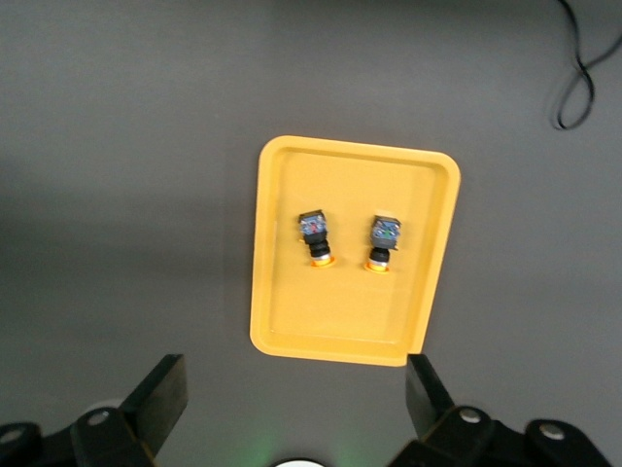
What's the distance to the spot at pixel (x=362, y=232) from the camera position (cm)? Leave out the unit.
Answer:
54.7
Distance from the spot at pixel (x=95, y=234) to the spot at pixel (x=272, y=323) (cm)? Leave out the unit.
Answer:
29.7
What's the length of the vector from the spot at pixel (x=436, y=172) to the spot at pixel (x=234, y=203) (cm)? Leave out the unit.
Answer:
28.4
I need to know: is the spot at pixel (x=74, y=341) nearer the camera than the spot at pixel (x=436, y=172) is?
Answer:
Nope
Can you tell how far the spot at pixel (x=455, y=438) is from the camera (cm)? Leave out the unit.
Answer:
9.5
Is the spot at pixel (x=272, y=323) less than 30 cm out from the lens?
Answer:
Nope
is the spot at pixel (x=234, y=203) further away than 90 cm from cam
Answer:
Nope
Distance of the spot at pixel (x=362, y=232) relative to the spot at pixel (x=74, y=341) (cm)? Leave out the unit.
Answer:
50.3
